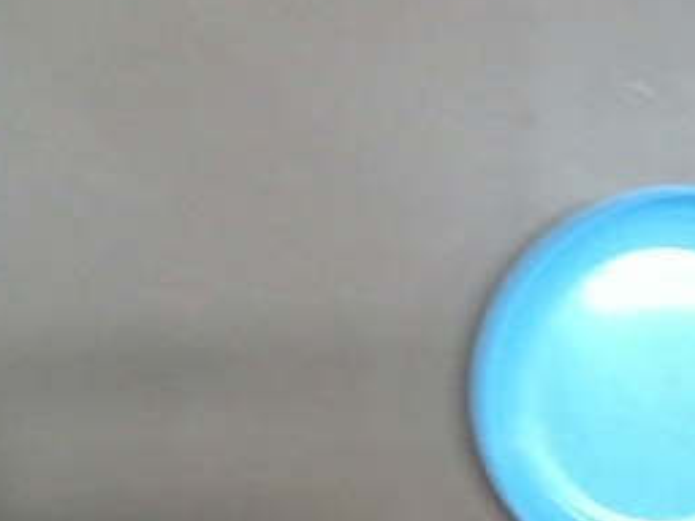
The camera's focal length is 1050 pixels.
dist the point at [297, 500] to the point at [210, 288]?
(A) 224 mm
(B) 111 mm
B
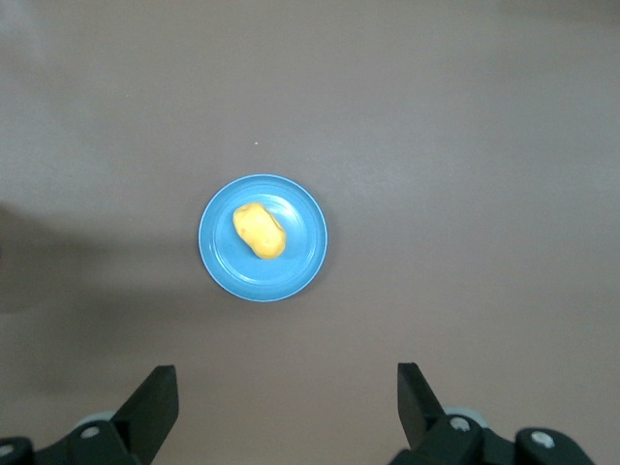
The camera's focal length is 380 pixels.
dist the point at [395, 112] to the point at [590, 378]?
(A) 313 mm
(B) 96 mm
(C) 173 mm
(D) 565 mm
D
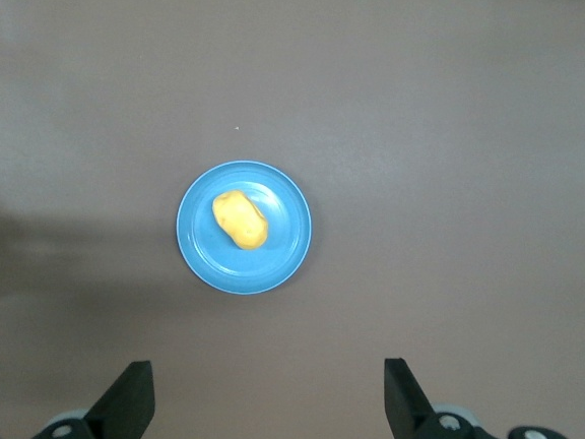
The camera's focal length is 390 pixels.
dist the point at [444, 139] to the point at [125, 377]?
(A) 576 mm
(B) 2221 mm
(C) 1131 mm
A
